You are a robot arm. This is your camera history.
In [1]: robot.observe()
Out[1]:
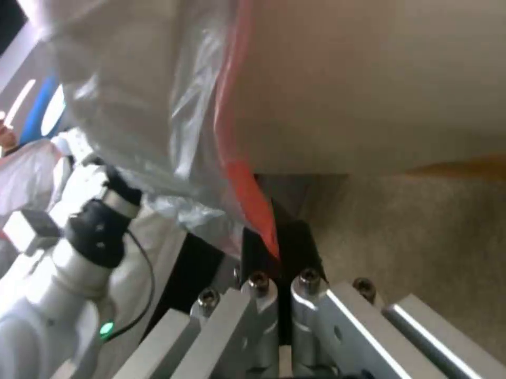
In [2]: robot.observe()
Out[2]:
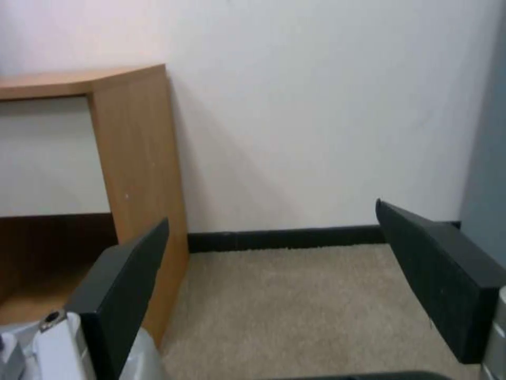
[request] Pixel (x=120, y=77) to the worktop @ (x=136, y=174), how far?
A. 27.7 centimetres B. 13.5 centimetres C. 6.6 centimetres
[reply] B
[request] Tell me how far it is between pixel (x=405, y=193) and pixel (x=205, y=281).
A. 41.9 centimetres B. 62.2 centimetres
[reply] B
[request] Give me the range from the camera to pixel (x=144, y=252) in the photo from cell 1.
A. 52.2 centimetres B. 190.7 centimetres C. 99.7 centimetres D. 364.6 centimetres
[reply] A
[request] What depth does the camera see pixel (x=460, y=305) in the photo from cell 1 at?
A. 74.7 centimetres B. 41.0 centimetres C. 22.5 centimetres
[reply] B
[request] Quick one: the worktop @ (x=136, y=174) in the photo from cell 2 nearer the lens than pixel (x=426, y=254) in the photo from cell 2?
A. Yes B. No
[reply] B
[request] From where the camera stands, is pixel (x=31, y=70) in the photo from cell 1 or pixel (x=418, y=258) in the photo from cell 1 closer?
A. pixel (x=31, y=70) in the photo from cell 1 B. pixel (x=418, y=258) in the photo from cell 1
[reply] B
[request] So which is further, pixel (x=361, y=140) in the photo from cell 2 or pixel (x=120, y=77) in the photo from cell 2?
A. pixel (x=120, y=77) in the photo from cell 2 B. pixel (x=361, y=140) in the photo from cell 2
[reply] B
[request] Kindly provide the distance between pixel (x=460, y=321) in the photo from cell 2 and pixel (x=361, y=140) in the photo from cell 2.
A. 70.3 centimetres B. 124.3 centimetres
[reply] A
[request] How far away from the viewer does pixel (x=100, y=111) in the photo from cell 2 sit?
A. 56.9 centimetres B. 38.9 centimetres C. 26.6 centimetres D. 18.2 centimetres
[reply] B
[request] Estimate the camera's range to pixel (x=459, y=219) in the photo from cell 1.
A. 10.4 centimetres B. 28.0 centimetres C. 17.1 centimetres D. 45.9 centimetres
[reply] D
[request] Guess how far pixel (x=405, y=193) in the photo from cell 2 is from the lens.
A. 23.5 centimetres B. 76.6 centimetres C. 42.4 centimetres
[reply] B
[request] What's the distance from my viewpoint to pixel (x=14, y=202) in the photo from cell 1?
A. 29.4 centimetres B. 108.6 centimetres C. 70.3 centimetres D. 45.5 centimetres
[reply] C
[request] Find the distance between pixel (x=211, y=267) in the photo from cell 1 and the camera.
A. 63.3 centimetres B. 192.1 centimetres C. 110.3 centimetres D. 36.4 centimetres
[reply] A
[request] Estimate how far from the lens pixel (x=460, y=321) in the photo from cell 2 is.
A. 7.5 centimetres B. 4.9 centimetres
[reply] A
